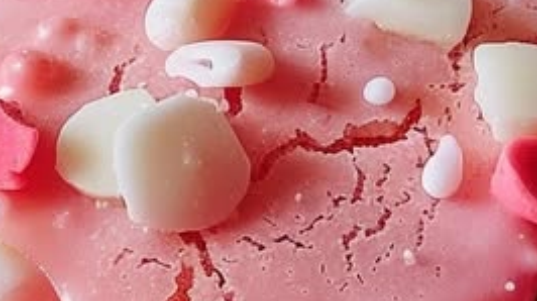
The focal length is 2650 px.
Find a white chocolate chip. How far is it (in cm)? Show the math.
Pixel: (180, 166)
Opposite edges: (134, 116), (229, 215)
Size in the image = sqrt((229 - 134)^2 + (215 - 116)^2) = 137 px
Actual size ≈ 1.0 cm
Depth = focal length * actual size / size in the image = 2650 * 1.0 / 137 = 19.3 cm
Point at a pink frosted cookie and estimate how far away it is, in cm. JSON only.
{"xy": [303, 209], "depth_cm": 19.9}
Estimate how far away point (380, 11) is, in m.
0.211
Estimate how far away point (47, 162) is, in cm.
20.1
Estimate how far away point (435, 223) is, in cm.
19.9
